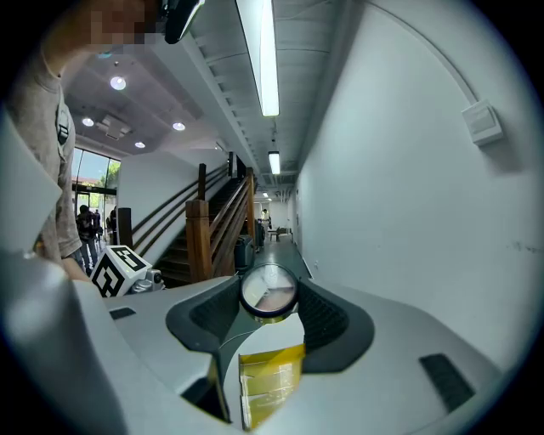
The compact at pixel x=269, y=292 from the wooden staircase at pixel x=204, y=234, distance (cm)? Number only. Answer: 113.2
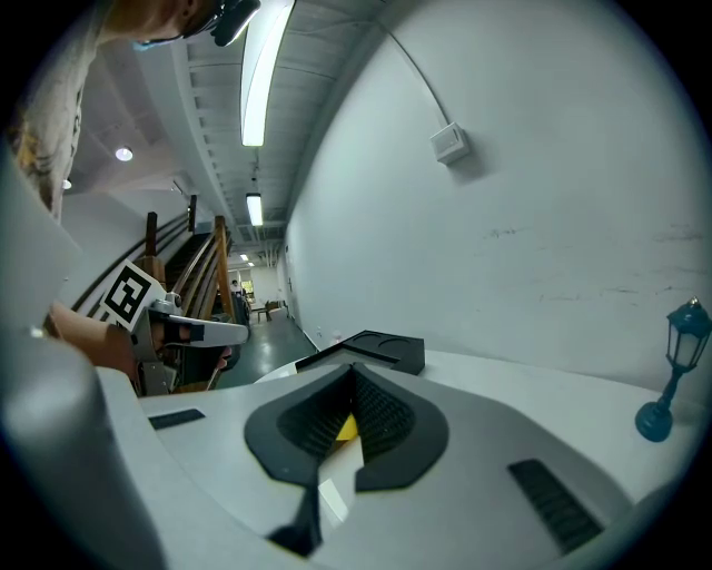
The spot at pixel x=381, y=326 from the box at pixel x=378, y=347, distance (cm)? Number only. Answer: 40.1
